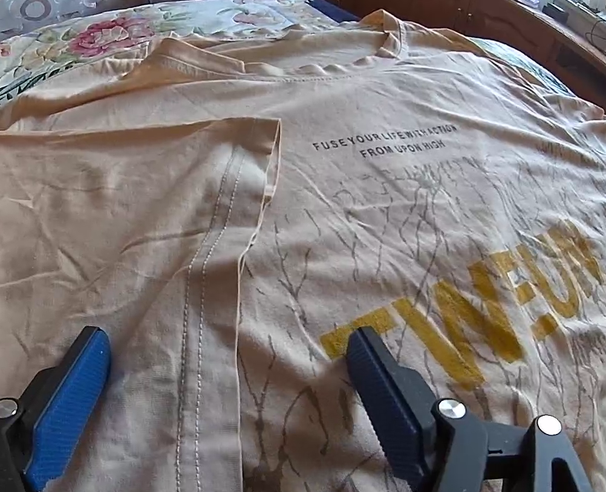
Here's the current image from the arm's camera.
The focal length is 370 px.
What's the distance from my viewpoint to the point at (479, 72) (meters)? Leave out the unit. 0.282
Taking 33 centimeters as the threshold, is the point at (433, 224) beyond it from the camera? no
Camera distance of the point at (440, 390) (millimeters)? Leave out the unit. 114
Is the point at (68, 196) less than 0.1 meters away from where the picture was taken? no
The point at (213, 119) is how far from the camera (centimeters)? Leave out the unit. 18.3
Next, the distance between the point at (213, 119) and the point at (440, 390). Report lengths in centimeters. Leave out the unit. 16.3
